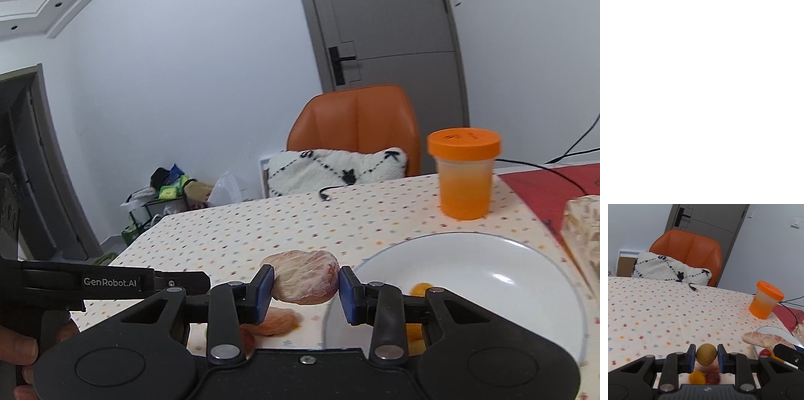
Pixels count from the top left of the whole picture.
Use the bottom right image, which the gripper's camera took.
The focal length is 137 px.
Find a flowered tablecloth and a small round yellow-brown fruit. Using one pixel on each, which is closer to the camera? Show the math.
Flowered tablecloth: at (635, 311), depth ≈ 27.5 cm
Small round yellow-brown fruit: at (706, 354), depth ≈ 13.7 cm
Depths: 13.7 < 27.5
Closer: small round yellow-brown fruit
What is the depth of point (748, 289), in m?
1.38
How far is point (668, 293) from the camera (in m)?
0.38
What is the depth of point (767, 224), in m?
1.07
